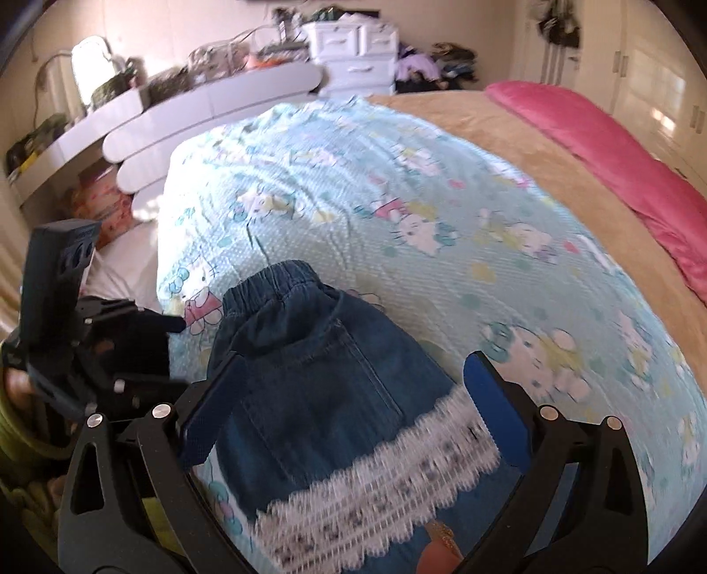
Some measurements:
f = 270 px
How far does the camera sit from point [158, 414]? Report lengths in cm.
6.1
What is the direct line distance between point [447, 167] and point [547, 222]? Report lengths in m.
0.197
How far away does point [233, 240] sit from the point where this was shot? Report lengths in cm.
32.1
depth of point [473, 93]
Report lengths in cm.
92.9
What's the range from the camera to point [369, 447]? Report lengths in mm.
167
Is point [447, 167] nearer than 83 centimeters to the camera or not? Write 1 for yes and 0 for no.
1
